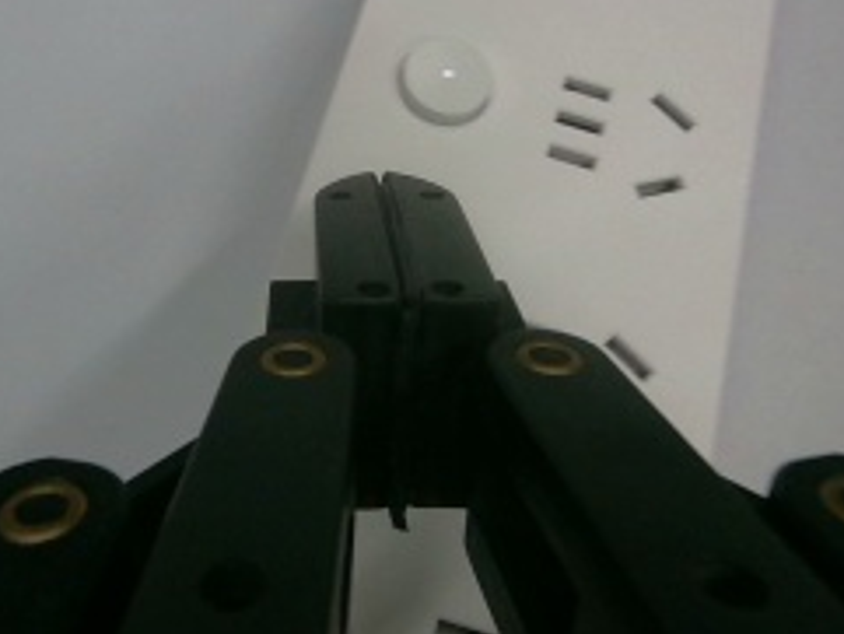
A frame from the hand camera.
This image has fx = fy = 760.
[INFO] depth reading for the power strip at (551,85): 125 millimetres
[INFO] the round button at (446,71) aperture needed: 15 millimetres
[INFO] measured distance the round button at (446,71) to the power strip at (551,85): 18 millimetres
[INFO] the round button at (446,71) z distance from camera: 123 millimetres
